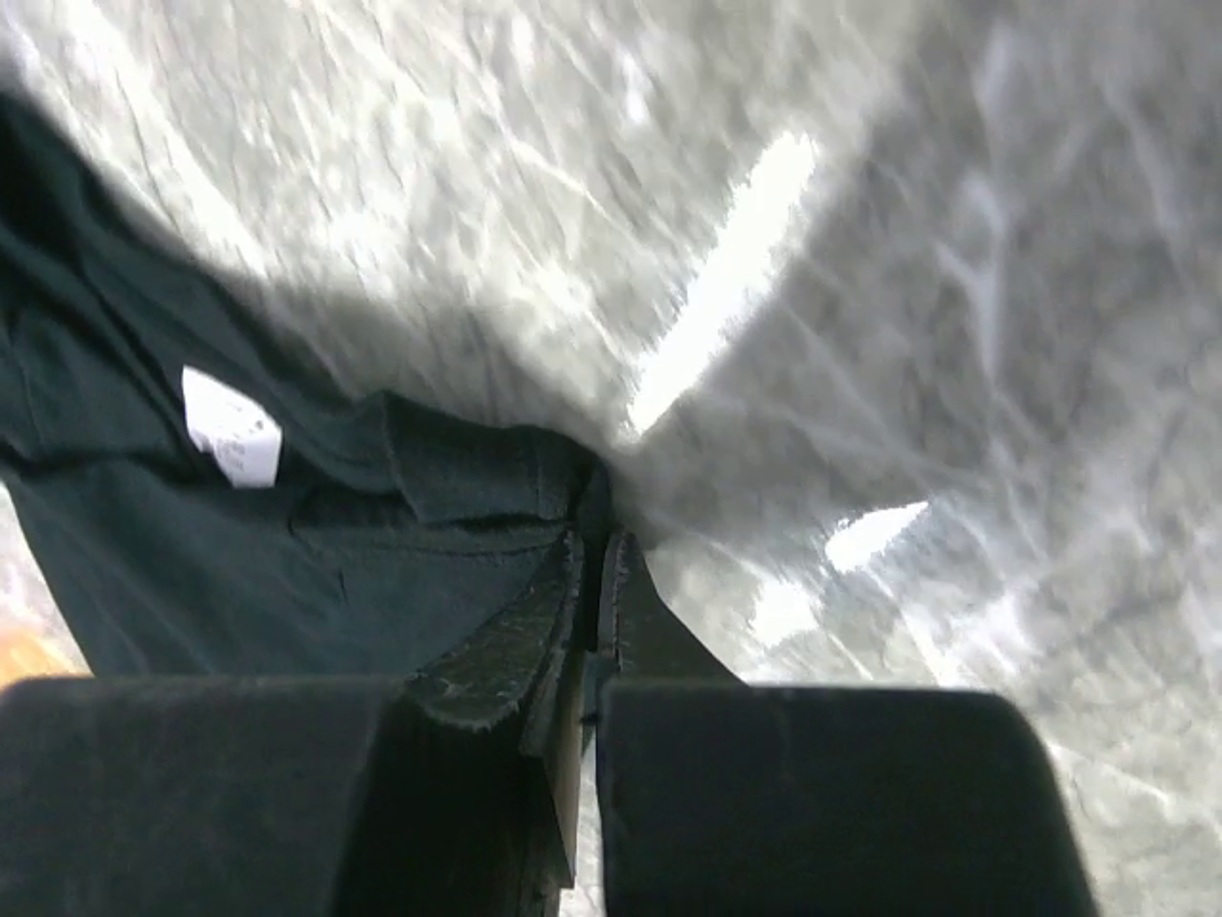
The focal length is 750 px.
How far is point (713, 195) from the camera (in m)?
0.105
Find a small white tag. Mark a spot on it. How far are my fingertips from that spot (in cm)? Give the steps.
Where the fingertips would meet: pixel (599, 548), depth ≈ 14.9 cm
Small white tag: pixel (233, 425), depth ≈ 19.3 cm
Forward = object depth - fingertip depth = 19.3 - 14.9 = 4.4 cm
Right of the fingertips ≈ -9.6 cm
Down from the fingertips ≈ -2.6 cm
Total distance = √(forward² + right² + down²) = √(4.4² + (-9.6)² + (-2.6)²) = 10.9 cm
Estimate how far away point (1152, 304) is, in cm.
8.8
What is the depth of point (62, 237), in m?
0.184
